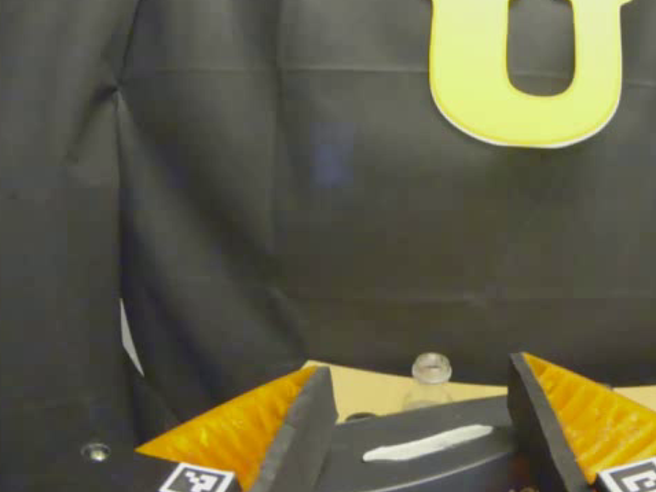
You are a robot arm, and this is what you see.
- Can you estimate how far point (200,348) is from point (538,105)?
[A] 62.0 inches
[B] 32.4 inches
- [B]
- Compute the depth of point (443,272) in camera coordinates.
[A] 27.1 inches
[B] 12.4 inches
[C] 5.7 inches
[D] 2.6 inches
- [A]
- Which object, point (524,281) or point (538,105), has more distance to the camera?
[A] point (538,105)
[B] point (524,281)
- [B]
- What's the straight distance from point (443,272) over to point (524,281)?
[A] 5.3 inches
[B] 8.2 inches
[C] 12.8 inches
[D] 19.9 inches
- [A]
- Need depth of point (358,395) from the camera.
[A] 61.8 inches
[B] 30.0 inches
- [B]
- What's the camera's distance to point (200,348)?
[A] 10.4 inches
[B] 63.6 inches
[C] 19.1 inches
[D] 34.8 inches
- [D]
